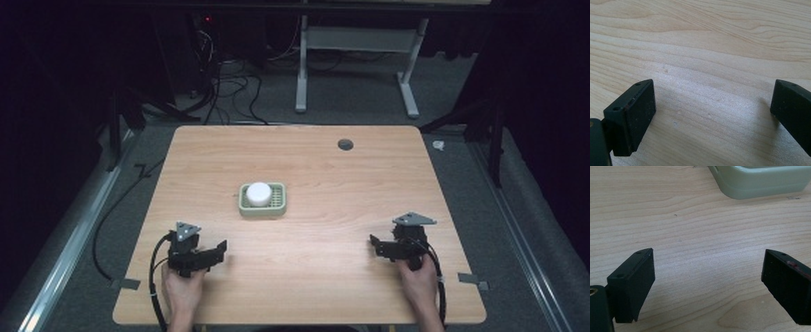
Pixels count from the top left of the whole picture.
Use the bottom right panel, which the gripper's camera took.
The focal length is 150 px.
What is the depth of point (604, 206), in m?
0.147
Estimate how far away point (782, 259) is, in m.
0.080
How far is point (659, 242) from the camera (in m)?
0.135
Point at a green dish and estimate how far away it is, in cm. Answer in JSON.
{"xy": [761, 182], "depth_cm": 16.0}
